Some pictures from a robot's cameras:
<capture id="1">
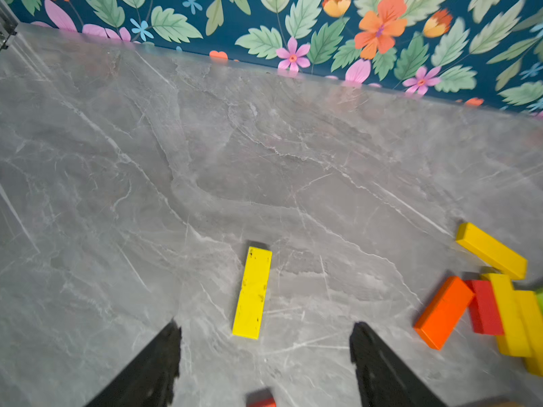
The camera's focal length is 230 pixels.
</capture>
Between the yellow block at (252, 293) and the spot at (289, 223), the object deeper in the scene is the spot at (289, 223).
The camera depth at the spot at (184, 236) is two hundred eighty millimetres.
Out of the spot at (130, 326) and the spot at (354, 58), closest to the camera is the spot at (130, 326).
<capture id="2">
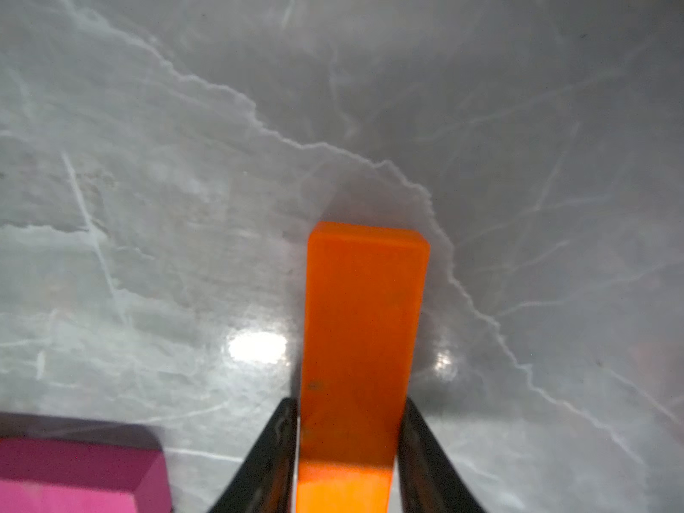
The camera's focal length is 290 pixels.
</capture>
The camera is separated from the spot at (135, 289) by eighty-nine millimetres.
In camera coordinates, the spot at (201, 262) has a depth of eighty-seven millimetres.
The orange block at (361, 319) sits seventy-five millimetres from the camera.
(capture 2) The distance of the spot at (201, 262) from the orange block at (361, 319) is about fifty-one millimetres.
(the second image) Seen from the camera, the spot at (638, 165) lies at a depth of seventy-seven millimetres.
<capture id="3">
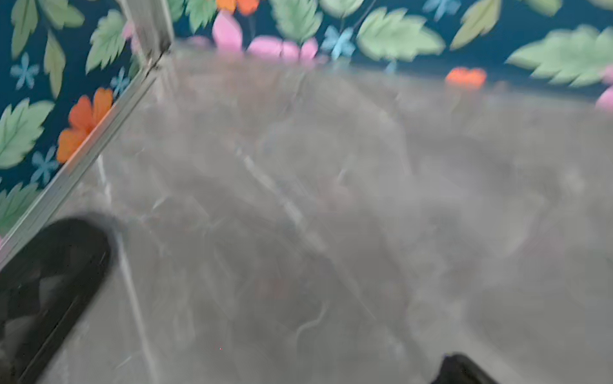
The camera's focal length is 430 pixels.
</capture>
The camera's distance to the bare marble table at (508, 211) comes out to three hundred forty-one millimetres.
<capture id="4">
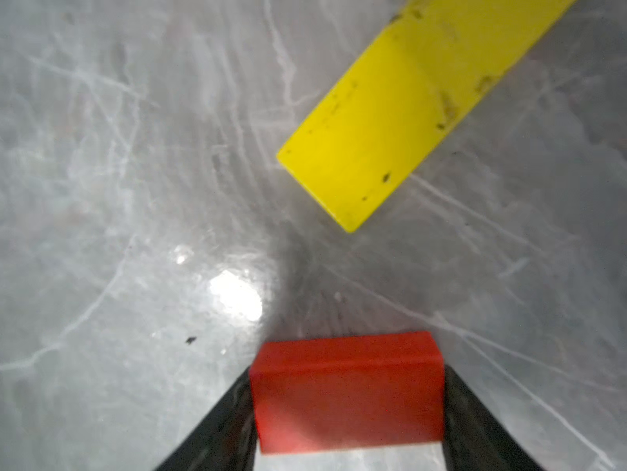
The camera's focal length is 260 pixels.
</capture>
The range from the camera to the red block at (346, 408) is eighty-one millimetres.
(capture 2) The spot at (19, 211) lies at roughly eighty-four millimetres from the camera.
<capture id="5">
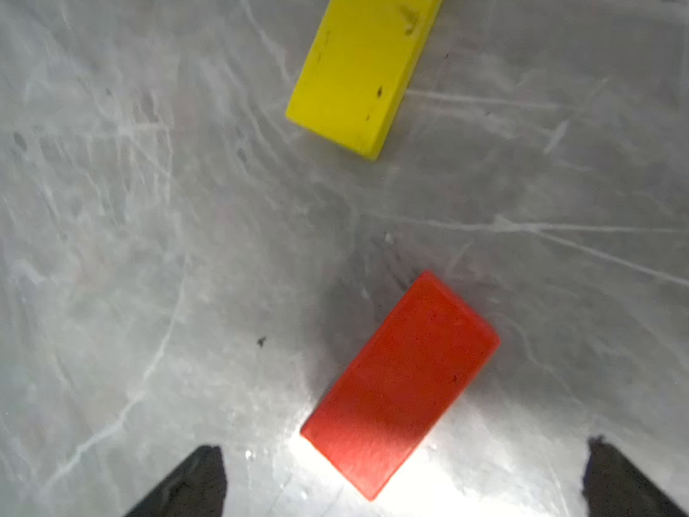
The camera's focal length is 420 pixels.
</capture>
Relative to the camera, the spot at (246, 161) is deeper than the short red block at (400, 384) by twenty-two millimetres.
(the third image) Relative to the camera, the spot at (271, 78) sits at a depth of four hundred thirty-three millimetres.
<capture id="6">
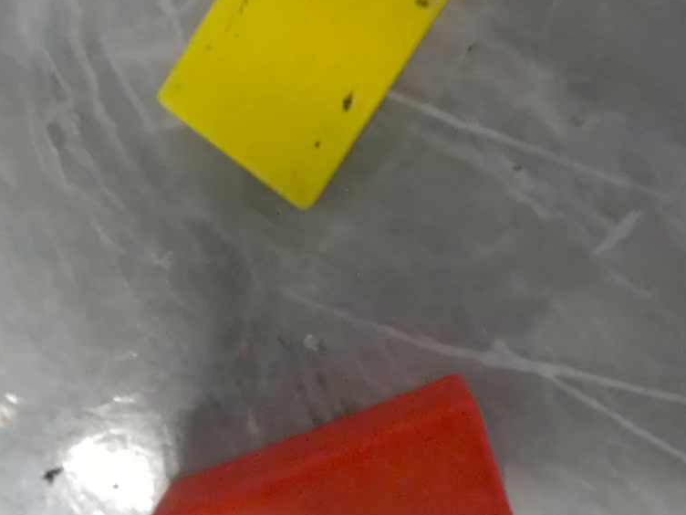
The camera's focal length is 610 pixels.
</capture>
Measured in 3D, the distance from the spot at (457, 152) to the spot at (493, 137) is seven millimetres.
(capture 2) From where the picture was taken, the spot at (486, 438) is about one hundred one millimetres away.
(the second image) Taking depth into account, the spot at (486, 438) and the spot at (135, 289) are one hundred twenty-five millimetres apart.
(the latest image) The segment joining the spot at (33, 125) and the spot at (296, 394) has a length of sixty-five millimetres.
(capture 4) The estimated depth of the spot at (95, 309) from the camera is ninety-seven millimetres.
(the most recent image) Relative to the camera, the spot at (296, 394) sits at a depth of one hundred fifteen millimetres.
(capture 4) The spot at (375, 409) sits eighty millimetres from the camera.
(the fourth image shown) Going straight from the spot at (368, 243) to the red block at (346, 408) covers forty-eight millimetres.
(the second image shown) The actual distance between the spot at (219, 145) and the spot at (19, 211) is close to sixty-seven millimetres.
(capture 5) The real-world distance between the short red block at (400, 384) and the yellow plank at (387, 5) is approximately one hundred three millimetres.
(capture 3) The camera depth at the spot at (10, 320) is two hundred forty-two millimetres.
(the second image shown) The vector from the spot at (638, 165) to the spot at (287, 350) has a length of one hundred nine millimetres.
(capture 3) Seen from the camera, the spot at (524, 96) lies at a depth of four hundred seventeen millimetres.
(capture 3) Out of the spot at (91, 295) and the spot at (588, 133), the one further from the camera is the spot at (588, 133).
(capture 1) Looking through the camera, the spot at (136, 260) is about two hundred sixty-three millimetres away.
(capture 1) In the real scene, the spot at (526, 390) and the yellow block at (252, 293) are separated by three hundred fifty millimetres, point to point.
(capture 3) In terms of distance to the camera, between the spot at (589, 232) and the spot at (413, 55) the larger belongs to the spot at (413, 55).
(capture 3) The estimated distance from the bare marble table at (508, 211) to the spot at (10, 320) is three hundred thirty-seven millimetres.
